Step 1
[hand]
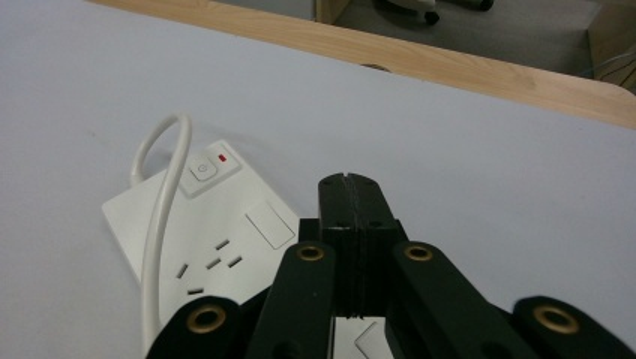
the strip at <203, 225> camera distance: 181mm.
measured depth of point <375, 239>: 78mm.
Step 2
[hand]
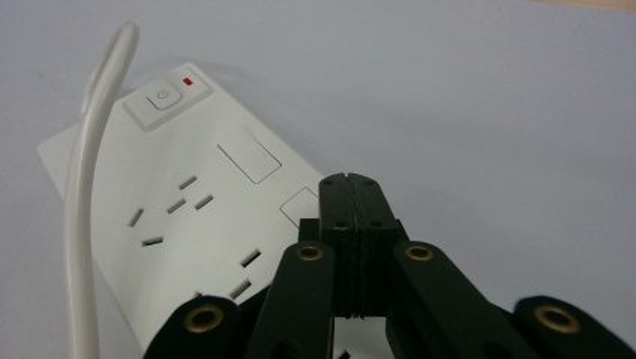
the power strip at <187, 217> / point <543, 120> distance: 181mm.
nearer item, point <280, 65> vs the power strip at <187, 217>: The power strip at <187, 217>.
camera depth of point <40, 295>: 137mm.
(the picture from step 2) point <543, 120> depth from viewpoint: 171mm.
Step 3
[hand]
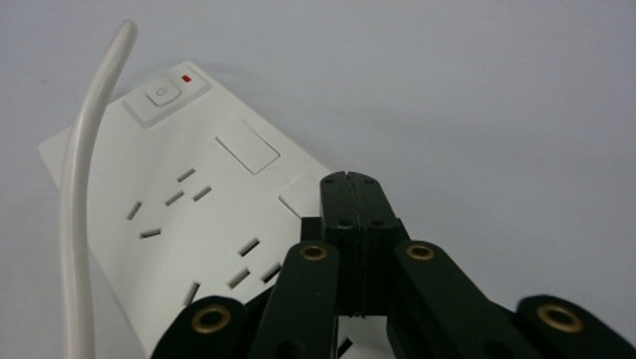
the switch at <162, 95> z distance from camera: 159mm.
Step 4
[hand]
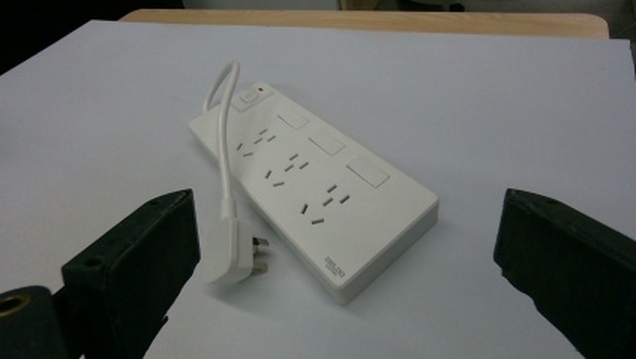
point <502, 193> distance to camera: 222mm.
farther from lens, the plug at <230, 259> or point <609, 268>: The plug at <230, 259>.
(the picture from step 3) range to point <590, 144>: 152mm.
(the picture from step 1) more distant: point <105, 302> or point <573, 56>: Point <573, 56>.
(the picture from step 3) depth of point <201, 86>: 161mm.
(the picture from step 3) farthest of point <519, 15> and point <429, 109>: Point <519, 15>.
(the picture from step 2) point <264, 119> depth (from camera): 183mm.
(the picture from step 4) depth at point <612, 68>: 281mm.
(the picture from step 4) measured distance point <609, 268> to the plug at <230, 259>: 162mm.
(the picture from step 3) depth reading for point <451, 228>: 136mm.
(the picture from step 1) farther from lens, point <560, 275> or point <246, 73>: Point <246, 73>.
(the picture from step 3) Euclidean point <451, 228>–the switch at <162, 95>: 148mm.
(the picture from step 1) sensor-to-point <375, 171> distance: 235mm.
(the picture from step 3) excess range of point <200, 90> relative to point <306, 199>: 39mm.
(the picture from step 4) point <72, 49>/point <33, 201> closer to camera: Point <33, 201>.
